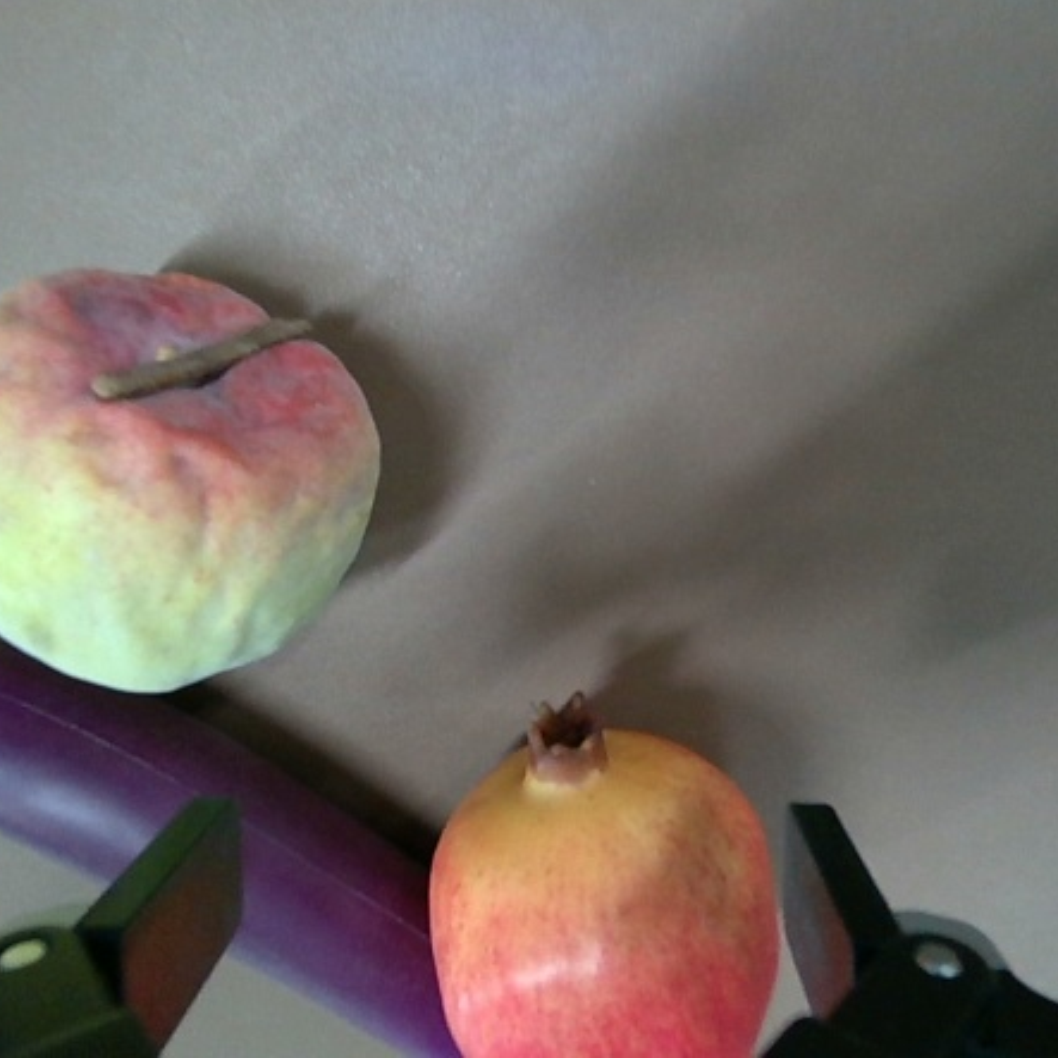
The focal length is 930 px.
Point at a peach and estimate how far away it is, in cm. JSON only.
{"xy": [142, 519], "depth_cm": 14.0}
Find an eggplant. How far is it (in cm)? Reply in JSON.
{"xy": [68, 765], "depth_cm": 19.4}
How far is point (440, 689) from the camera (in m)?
0.220
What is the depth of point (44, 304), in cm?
15.0
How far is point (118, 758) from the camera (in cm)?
19.7
